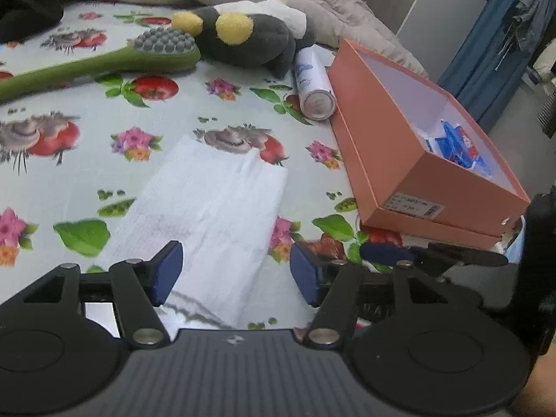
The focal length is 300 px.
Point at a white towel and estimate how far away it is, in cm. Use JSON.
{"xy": [214, 207], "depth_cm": 28.6}
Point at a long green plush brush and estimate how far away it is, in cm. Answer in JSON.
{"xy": [78, 72], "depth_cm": 34.4}
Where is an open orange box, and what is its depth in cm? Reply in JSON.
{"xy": [416, 163], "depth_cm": 25.8}
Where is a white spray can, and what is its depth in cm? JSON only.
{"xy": [312, 86], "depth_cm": 44.0}
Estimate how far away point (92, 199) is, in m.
0.247
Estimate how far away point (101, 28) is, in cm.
47.2
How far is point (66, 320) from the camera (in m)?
0.057
